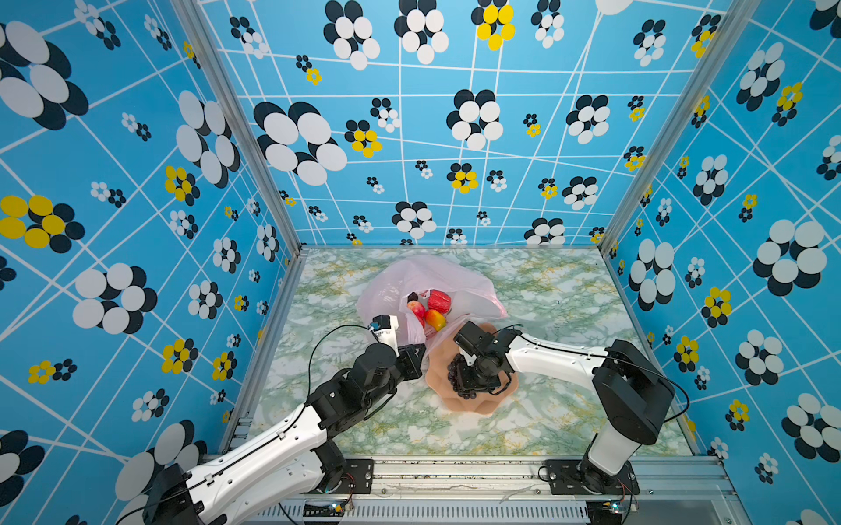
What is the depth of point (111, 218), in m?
0.554
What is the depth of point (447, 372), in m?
0.895
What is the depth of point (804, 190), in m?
0.599
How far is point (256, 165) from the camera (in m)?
0.972
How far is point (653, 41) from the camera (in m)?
0.764
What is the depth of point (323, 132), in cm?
92.5
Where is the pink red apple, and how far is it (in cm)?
(415, 306), 99.6 cm
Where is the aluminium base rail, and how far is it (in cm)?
(407, 490), 73.6 cm
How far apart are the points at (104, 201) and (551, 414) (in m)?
1.042
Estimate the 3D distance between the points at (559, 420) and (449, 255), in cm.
63.6
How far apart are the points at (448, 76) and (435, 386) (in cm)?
81.2
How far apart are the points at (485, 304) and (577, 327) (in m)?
0.396
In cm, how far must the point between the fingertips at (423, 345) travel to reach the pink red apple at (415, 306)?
24.9
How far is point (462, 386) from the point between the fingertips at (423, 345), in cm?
13.4
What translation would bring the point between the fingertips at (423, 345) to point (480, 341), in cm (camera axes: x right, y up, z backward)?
12.7, 1.9, 4.5
